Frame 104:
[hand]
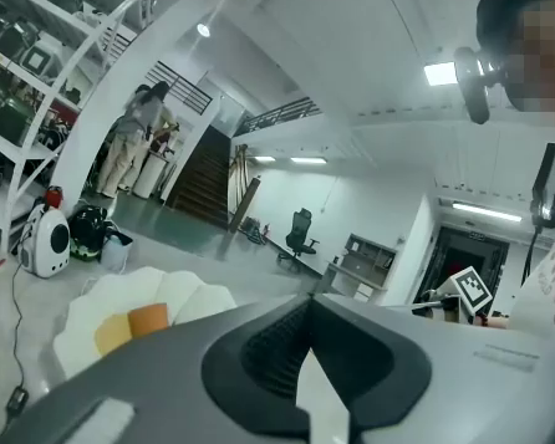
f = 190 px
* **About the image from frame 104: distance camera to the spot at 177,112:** 5.70 m
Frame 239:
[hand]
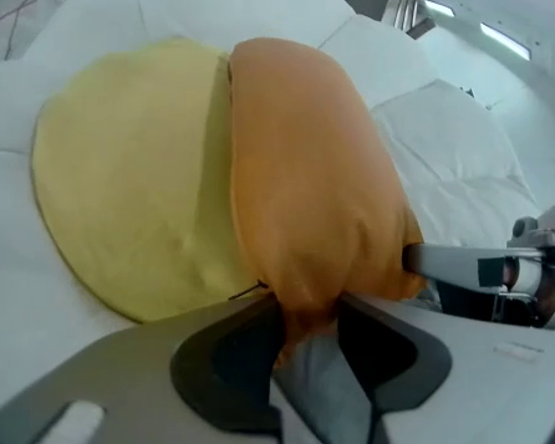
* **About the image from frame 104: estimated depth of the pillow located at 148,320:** 0.75 m
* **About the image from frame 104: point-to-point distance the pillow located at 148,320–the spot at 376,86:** 2.79 m
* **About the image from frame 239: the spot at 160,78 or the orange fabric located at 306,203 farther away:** The spot at 160,78
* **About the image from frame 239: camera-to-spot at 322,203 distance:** 0.10 m
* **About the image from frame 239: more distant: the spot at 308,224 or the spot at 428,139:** The spot at 428,139
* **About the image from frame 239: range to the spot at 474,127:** 0.19 m
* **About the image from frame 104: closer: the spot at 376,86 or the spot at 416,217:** The spot at 376,86
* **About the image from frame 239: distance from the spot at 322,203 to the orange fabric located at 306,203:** 0.01 m
